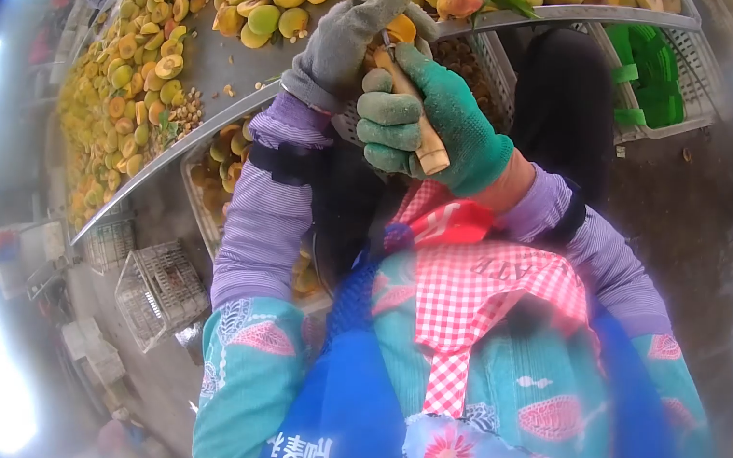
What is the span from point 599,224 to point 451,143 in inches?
6.52

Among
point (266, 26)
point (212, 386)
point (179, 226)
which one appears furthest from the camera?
point (179, 226)

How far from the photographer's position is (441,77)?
187mm

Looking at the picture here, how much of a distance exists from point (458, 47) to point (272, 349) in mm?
793

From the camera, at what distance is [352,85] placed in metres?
0.23

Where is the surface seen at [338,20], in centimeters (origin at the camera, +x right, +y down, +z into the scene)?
(-2.5, -16.4, 19.0)

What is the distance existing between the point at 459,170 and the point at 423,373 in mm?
148

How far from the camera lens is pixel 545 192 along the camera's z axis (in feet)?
0.69

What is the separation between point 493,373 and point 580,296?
0.263 feet

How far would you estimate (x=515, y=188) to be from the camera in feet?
0.71

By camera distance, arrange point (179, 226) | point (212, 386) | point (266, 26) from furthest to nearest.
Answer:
1. point (179, 226)
2. point (266, 26)
3. point (212, 386)

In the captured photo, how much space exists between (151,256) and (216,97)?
0.93 meters

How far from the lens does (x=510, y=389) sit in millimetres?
152

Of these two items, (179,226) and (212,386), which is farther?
(179,226)

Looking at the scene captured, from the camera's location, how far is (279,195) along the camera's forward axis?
269 millimetres

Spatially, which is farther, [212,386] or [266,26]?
[266,26]

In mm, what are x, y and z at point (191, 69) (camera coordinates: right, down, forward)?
(-393, -347, 497)

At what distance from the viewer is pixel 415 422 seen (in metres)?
0.11

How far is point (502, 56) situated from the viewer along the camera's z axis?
1.345ft

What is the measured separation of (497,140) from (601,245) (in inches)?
5.49

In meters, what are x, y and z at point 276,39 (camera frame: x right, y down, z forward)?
(-0.158, -0.318, 0.407)

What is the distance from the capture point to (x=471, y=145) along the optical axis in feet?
0.65
